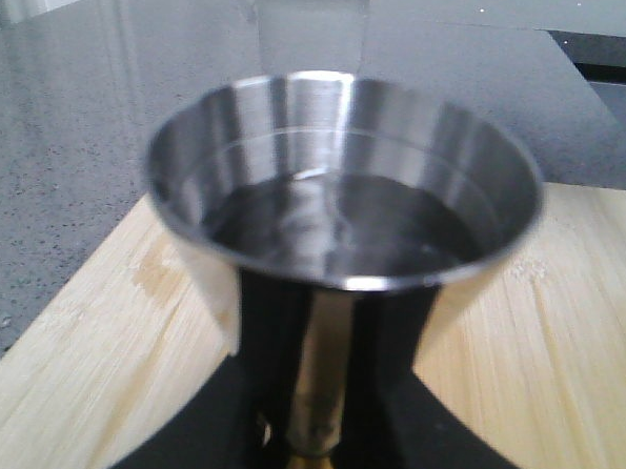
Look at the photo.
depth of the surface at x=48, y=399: 167 mm
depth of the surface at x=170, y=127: 66 mm
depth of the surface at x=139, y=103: 414 mm
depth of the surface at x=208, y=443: 70 mm
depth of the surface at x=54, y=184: 308 mm
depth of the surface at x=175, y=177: 67 mm
